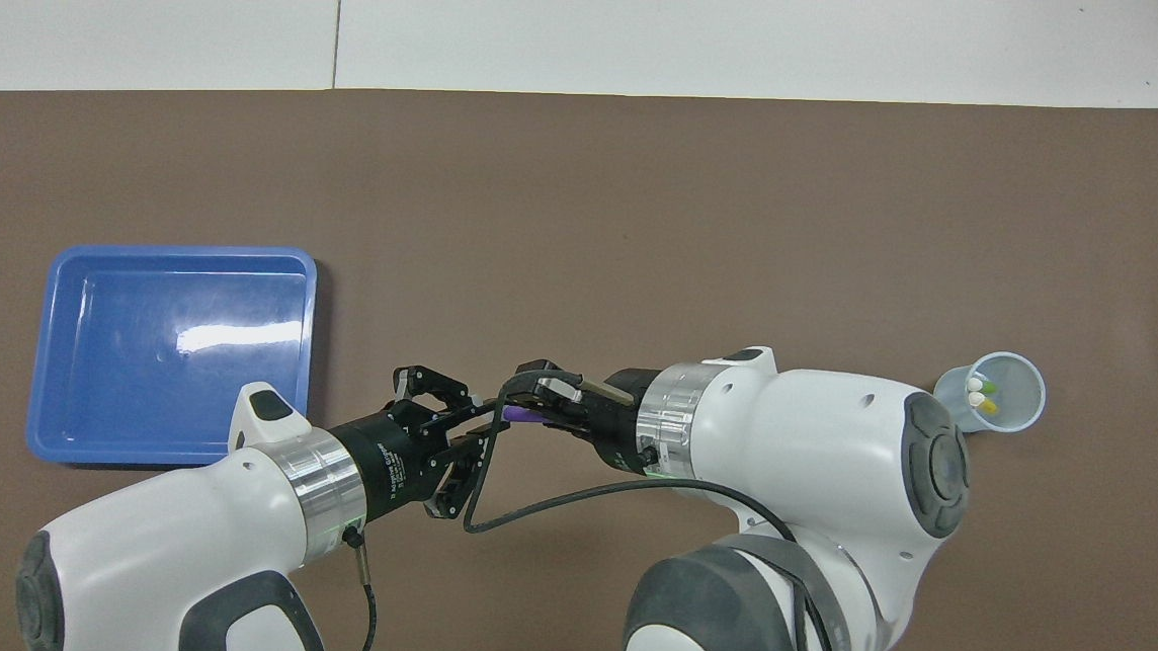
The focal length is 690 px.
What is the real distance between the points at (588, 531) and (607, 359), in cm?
21.4
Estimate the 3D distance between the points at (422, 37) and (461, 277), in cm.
34.0
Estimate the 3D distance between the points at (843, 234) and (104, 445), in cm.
96.6
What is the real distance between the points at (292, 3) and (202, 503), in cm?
82.0
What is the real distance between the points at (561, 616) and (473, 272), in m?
0.44
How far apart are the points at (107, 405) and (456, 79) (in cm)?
60.4
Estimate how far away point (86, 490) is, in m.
0.85
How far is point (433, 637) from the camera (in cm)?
82.4
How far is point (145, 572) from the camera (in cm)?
36.9
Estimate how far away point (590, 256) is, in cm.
89.9
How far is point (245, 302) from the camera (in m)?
0.89
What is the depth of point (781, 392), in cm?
38.1
